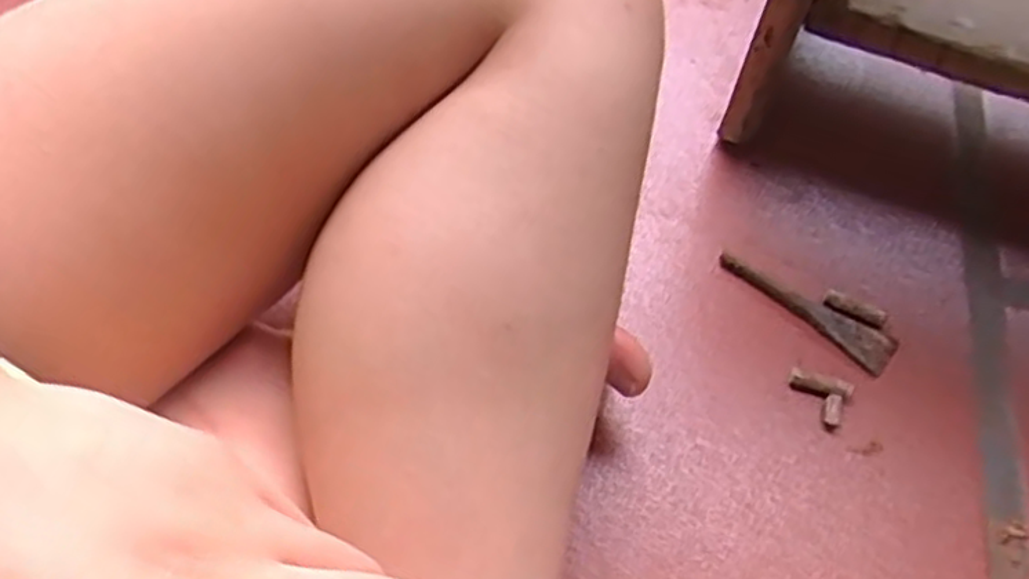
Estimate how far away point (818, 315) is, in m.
0.46
